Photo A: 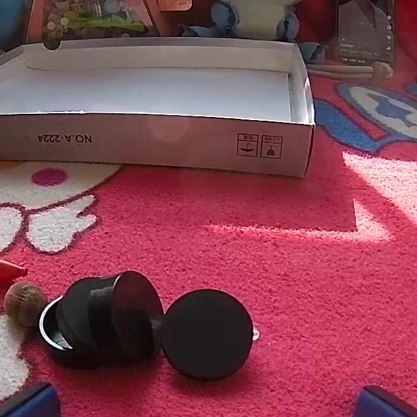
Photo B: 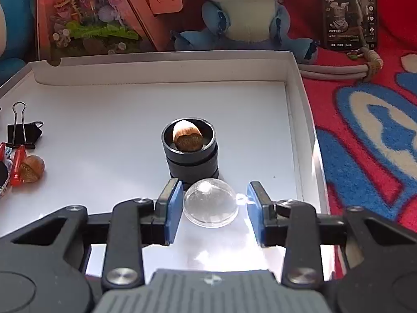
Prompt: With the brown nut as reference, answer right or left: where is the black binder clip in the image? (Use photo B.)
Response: left

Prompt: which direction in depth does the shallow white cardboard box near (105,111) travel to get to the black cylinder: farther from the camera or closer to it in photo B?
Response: closer

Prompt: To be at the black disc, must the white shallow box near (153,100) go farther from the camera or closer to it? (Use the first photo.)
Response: closer

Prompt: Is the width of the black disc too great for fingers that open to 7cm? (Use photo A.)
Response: no

